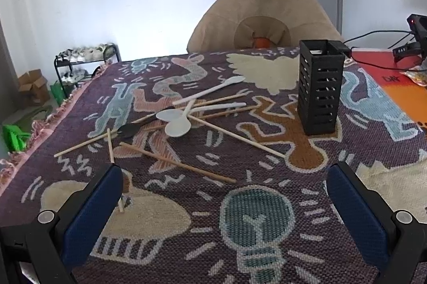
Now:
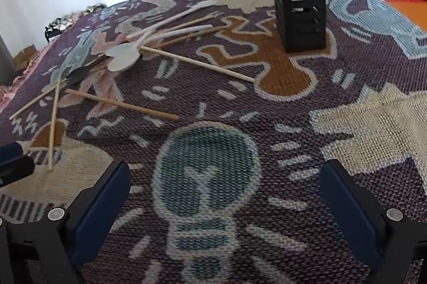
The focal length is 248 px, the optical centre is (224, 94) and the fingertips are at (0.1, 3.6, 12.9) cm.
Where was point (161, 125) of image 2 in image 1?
[222, 185]
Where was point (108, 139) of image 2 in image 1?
[177, 192]
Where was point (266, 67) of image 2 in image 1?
[292, 146]
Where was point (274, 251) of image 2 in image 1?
[305, 264]
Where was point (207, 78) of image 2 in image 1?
[249, 151]
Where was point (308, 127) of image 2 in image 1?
[322, 191]
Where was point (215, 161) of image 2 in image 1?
[263, 211]
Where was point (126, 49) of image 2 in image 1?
[177, 116]
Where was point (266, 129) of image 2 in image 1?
[295, 192]
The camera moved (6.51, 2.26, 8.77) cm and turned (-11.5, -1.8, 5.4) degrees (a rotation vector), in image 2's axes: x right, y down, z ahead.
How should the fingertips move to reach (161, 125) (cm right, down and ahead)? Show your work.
Same point in image 1: (222, 185)
Lens distortion: small
With the camera's turn undone = (222, 185) rotated by (11.5, 1.8, -5.4) degrees = (236, 131)
Disparity in x = 236 - 161 = 75 px
Pixels from centre = 236 - 224 = 12 px
Depth = (focal length * move right - pixels from centre * move ahead) / disparity = (248 * 6.51 - 12 * 8.77) / 75 = (1614.48 - 105.24) / 75 = 1509.24 / 75 = 20.1 cm
Right of the camera: about -5.3 cm
Down from the camera: about 2.5 cm
Offset = (right, down, depth) - fingertips = (-5.3, 2.5, 20.1) - (0.1, 3.6, 12.9) = (-5.4, -1.1, 7.2) cm
Between the fingers? no
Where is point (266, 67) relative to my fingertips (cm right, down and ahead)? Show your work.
Same point in image 1: (292, 146)
Lens distortion: too large to triangulate
Depth: about 24.2 cm
Right of the camera = (x - centre x) * depth / focal length = (266 - 224) * 24.2 / 248 = 4.1 cm
Down from the camera = (y - centre y) * depth / focal length = (67 - 94) * 24.2 / 248 = -2.6 cm
Offset = (right, down, depth) - fingertips = (4.1, -2.6, 24.2) - (0.1, 3.6, 12.9) = (4.0, -6.2, 11.3) cm
Between the fingers? no
